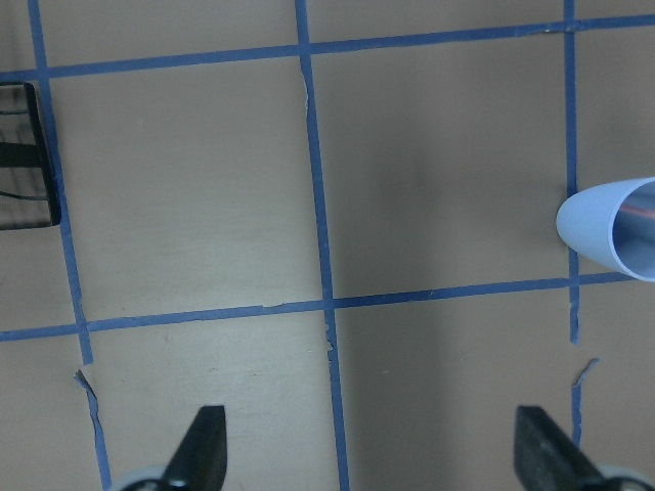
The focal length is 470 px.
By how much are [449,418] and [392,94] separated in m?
0.323

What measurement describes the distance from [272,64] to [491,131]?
212 millimetres

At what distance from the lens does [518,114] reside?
0.443 m

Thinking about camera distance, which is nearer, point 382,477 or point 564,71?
point 564,71

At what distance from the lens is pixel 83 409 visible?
1.546ft

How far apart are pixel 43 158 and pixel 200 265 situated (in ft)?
0.557

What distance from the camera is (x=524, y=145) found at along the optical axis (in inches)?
17.58

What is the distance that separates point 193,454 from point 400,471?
0.422 meters

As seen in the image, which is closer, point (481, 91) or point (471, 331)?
point (481, 91)

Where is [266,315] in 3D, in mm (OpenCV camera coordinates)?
(-62, 67, 463)

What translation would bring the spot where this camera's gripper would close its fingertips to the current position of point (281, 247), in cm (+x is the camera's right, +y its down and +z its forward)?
(-5.9, -5.8, 29.4)

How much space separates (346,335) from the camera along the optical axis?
1.530 ft

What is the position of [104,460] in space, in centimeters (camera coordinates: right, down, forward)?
(-22.8, 21.6, 47.9)

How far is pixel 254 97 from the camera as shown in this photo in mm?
437

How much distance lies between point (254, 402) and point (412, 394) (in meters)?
0.159

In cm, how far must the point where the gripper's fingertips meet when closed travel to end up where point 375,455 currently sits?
35.9

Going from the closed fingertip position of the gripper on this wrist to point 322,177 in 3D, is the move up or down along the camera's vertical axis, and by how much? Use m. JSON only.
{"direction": "up", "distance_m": 0.123}

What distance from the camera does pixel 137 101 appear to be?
0.436m

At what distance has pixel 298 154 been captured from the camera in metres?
0.444

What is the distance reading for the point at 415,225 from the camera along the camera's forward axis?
1.491 feet

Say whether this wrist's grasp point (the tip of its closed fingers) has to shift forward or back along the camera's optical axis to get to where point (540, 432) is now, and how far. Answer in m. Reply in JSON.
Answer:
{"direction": "back", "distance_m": 0.032}

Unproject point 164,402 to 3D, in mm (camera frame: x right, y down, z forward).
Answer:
(-165, 154, 472)

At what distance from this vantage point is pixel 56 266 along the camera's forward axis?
0.454 m

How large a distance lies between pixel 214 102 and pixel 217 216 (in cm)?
10.5

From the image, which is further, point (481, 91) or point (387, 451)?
point (387, 451)
